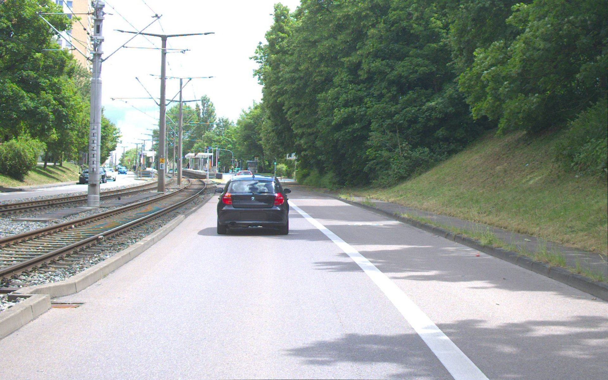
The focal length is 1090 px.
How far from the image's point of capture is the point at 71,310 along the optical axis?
39.3 feet

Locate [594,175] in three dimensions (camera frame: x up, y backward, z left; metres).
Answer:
(0.28, -28.73, -7.76)

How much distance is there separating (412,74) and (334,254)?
41.8 meters

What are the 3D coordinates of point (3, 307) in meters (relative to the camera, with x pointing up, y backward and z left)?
(-1.26, -11.38, 3.13)

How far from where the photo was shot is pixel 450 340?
9923 mm

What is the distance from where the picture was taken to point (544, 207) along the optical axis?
2755 cm

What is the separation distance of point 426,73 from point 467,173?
13.2m

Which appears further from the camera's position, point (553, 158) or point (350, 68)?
point (350, 68)

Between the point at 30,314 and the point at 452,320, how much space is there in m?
4.27

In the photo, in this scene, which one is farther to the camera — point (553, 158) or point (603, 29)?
point (553, 158)

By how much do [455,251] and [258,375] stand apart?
12.7 meters

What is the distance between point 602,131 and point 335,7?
42833 mm

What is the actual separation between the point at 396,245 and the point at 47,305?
12028mm

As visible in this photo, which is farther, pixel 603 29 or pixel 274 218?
pixel 603 29

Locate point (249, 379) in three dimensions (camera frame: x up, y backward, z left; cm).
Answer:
(-144, -811, 39)

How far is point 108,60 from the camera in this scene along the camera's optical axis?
39977mm

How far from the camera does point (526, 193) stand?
3224 cm

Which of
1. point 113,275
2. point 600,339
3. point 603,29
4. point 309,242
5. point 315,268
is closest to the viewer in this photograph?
point 600,339

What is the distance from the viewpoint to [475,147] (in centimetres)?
5813

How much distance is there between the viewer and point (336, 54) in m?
66.9

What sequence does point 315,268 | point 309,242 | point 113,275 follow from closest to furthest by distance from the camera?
point 113,275, point 315,268, point 309,242

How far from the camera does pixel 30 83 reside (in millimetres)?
66296

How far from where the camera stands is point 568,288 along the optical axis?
1441cm
